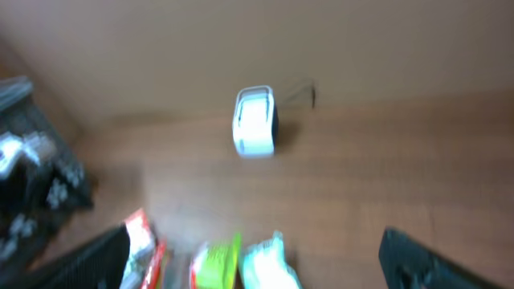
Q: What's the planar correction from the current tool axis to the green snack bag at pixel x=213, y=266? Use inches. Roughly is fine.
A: left by 2 in and down by 9 in
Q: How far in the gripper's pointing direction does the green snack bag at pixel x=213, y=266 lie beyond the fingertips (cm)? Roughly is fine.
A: 19 cm
